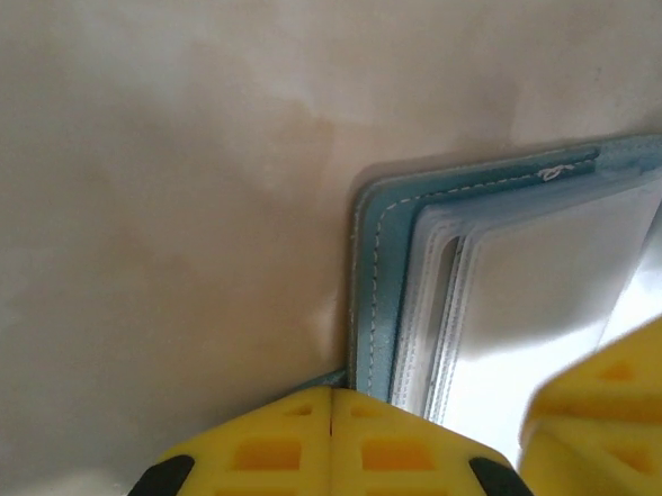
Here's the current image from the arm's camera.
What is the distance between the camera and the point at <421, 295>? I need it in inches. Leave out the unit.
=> 3.1
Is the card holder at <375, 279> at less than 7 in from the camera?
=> yep
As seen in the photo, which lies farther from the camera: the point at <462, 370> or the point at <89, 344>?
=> point at <462, 370>
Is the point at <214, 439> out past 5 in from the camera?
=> nope
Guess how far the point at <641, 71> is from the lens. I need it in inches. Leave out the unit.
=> 3.6
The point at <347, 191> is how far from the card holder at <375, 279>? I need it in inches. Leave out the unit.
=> 0.7
